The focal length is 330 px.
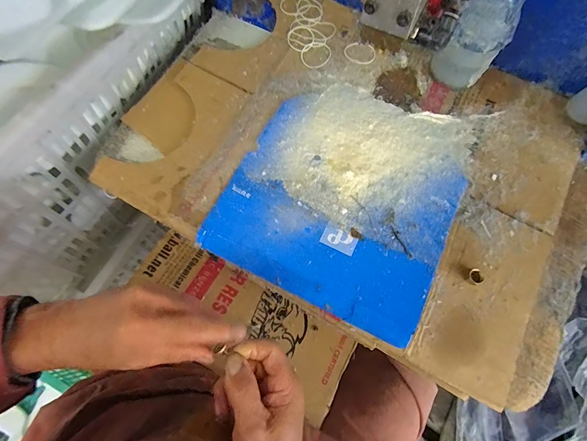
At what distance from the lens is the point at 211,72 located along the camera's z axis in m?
0.521

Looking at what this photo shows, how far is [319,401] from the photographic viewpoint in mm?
460

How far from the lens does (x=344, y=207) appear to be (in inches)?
17.63

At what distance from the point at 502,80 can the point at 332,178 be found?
34.0cm

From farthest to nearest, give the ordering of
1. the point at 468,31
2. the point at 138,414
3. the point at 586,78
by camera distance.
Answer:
the point at 586,78
the point at 468,31
the point at 138,414

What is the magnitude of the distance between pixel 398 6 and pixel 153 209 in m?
0.372

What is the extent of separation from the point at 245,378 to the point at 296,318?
0.229 m

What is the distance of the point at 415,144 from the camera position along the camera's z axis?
1.568 feet

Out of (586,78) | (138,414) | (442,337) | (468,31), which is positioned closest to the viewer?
(138,414)

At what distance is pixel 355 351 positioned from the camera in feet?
1.623

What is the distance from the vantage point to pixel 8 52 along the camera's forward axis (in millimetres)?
358

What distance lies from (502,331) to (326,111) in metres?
0.379

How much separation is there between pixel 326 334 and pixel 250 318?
4.65 inches

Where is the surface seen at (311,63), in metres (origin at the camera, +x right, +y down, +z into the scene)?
(0.030, -0.257, 0.531)

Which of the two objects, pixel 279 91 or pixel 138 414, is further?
pixel 279 91

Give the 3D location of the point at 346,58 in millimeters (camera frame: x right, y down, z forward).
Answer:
(89, -269, 540)

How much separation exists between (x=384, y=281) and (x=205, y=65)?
0.431 meters

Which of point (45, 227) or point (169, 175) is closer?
point (169, 175)

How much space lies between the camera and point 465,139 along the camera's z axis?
49.0 centimetres

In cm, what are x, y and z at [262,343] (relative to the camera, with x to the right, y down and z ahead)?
(-2.9, 11.3, 30.1)

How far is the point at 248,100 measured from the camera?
507 mm

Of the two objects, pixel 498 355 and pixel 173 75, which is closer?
pixel 498 355

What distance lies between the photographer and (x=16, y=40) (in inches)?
13.82
